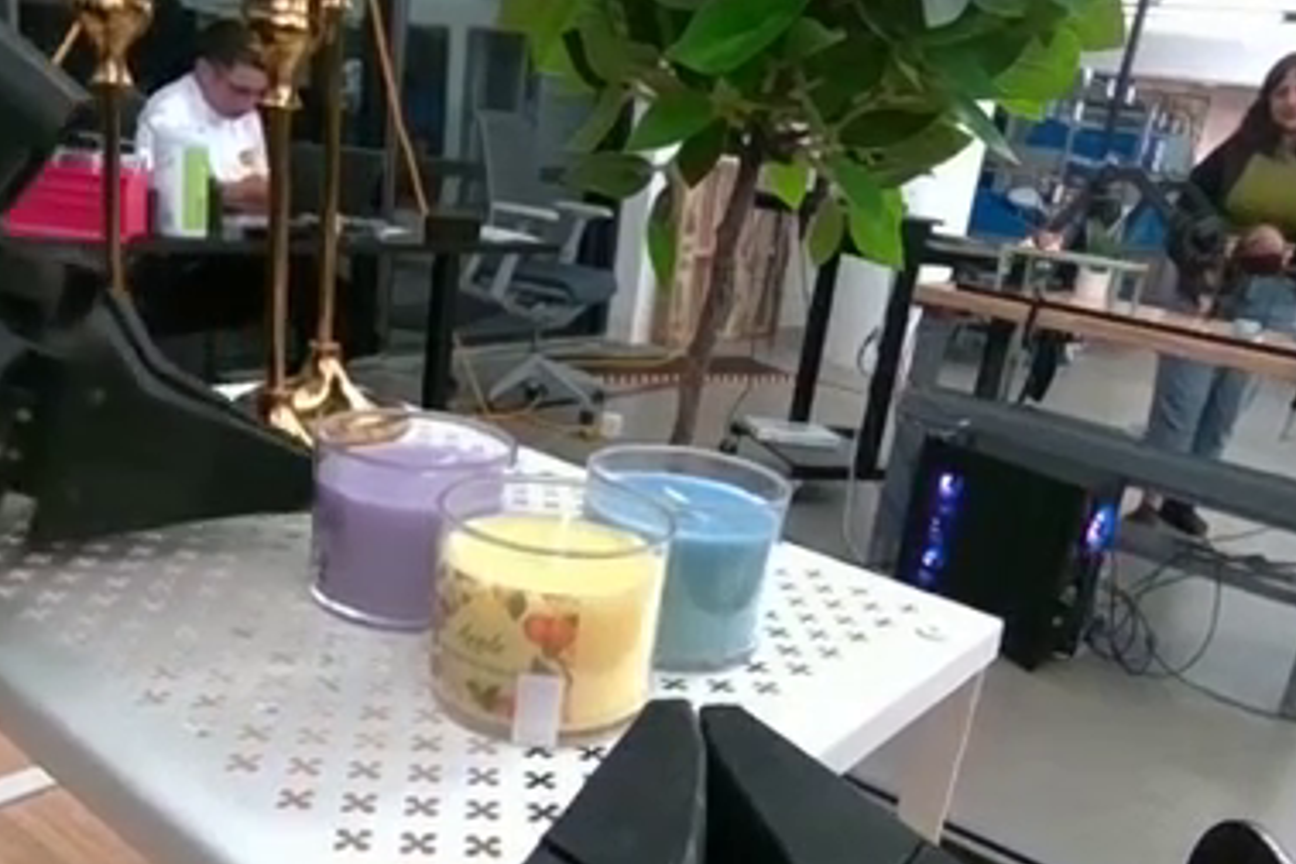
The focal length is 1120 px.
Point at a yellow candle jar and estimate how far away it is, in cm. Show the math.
Position in the image: (543, 574)
Edge pixels: (437, 600), (656, 621)
Size in pixels = √((656 − 437)² + (621 − 600)²) = 220 px
Real size ≈ 4.5 cm
Depth = focal length × real size ÷ size in pixels = 1120 × 4.5 ÷ 220 = 22.9 cm
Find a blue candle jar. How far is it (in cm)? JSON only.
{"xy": [728, 498], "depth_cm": 27.5}
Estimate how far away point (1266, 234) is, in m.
2.872
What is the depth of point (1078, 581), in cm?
278.2
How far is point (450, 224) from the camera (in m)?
3.409
